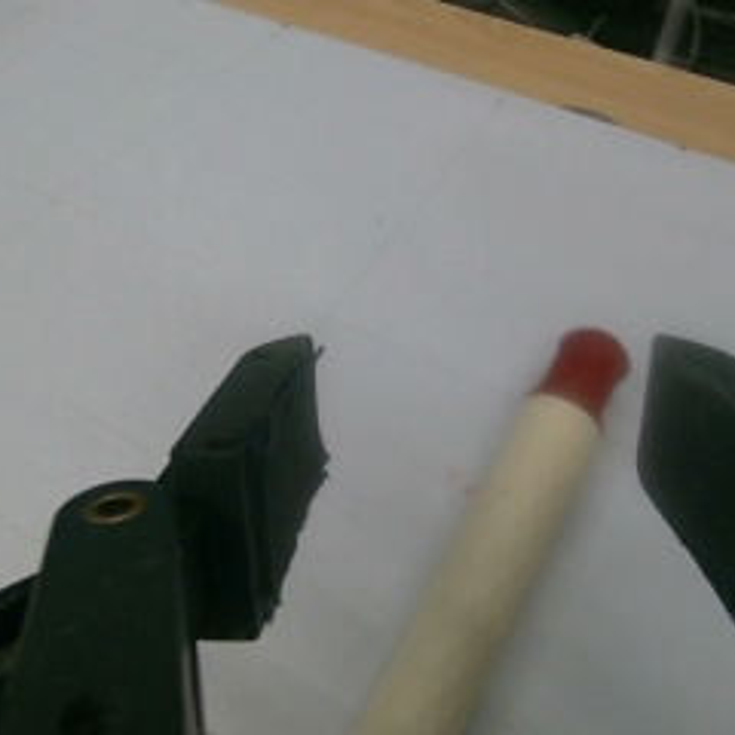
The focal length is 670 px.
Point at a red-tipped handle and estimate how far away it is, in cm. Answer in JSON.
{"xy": [589, 369], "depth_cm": 18.2}
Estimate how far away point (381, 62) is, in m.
0.312
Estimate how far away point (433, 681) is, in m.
0.139
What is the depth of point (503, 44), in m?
0.360
